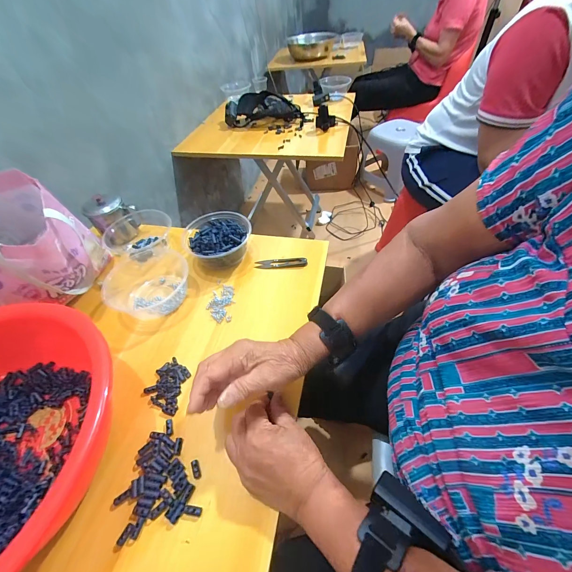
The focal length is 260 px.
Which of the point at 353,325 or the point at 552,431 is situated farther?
the point at 353,325

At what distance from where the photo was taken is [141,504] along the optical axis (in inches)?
11.68

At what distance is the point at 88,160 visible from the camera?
634 millimetres

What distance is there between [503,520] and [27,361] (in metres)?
0.568

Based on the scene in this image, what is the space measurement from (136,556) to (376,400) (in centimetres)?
34.8

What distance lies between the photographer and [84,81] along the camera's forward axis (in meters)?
0.593

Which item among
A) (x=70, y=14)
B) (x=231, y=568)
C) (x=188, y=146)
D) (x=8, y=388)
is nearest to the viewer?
(x=231, y=568)

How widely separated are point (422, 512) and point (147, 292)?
494mm

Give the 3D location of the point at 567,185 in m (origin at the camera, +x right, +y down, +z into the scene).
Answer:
(0.190, -0.068, 0.180)

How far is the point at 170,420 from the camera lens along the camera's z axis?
353mm

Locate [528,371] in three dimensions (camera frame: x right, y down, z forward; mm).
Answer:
(163, 58, 181)

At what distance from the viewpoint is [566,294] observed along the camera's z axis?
0.161m

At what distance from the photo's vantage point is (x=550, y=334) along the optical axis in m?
0.159

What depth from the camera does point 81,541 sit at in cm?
28.2

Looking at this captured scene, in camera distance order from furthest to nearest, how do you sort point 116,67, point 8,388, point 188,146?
point 188,146 > point 116,67 > point 8,388

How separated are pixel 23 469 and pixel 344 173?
148.9 centimetres

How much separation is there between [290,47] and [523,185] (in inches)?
54.16

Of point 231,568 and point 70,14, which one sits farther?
point 70,14

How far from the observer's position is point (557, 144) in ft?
0.605

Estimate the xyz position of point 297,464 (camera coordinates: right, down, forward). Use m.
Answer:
(0.011, 0.183, 0.273)

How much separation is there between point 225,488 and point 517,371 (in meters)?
0.316

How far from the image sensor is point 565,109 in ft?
0.600
